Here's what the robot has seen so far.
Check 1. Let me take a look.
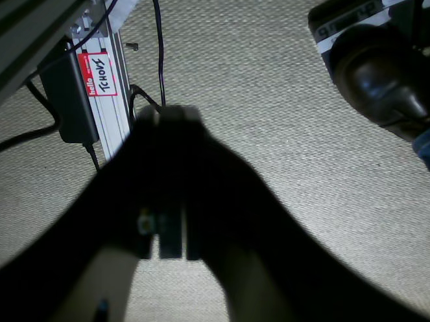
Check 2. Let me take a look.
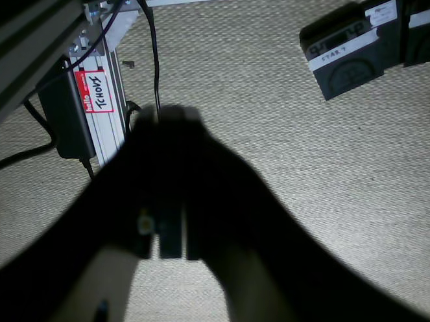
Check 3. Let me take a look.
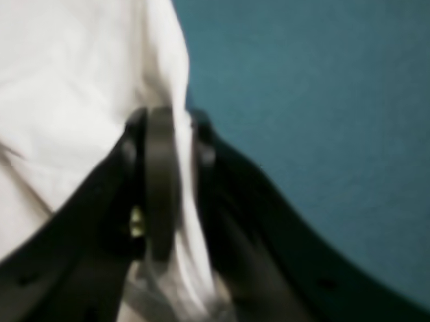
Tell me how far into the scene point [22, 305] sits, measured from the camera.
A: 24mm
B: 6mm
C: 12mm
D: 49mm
D
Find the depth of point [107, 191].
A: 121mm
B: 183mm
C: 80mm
C
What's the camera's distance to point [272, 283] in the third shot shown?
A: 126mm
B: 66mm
B
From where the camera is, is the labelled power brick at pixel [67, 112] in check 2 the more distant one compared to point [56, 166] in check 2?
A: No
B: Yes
A
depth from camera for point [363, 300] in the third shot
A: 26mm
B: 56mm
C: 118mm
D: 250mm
B
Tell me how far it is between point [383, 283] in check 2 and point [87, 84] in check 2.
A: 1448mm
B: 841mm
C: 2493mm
B
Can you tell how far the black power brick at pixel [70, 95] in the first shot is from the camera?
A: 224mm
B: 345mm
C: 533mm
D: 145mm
C
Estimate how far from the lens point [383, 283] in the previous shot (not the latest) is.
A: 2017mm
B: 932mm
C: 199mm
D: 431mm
B
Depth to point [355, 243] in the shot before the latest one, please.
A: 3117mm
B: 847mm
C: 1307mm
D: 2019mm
B
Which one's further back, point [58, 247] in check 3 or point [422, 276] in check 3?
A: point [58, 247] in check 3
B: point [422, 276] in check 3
B
